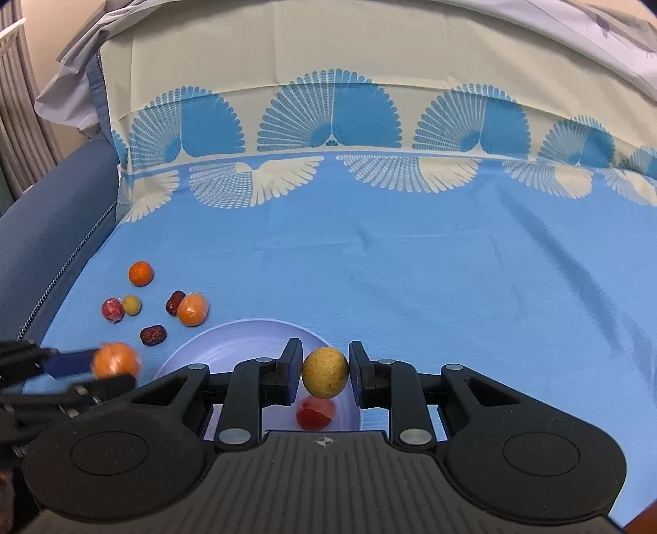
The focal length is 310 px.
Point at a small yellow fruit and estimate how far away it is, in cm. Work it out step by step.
Pixel: (325, 371)
Endpoints: (325, 347), (325, 399)
Size in the image = 399 - 347 = 52 px
True size ~ 2.3 cm
Depth = focal length * true size / size in the image = 310 * 2.3 / 52 = 13.7 cm
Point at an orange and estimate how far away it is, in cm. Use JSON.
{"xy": [140, 273], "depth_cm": 37.1}
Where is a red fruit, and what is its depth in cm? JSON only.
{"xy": [315, 412], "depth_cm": 22.4}
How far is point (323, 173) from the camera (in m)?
0.520
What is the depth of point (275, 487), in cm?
4.3
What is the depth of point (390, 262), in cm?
36.6
